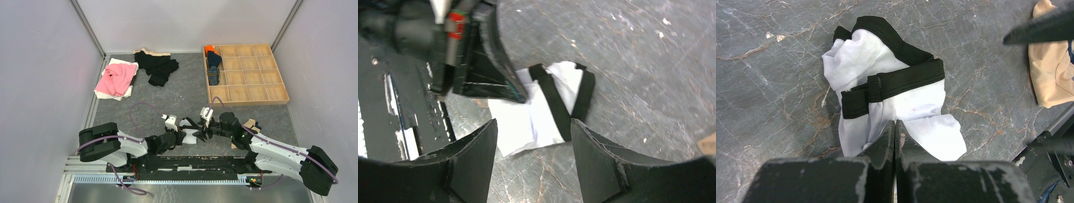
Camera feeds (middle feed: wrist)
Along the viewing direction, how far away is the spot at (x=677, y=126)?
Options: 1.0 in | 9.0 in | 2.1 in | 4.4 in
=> 9.0 in
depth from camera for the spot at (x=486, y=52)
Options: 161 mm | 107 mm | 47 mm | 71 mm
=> 161 mm
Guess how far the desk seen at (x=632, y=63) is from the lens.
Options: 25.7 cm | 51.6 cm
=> 25.7 cm
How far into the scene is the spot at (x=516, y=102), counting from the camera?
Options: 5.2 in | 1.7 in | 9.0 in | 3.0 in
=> 9.0 in
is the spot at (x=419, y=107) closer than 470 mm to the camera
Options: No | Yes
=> Yes
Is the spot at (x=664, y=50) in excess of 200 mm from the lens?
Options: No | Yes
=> Yes
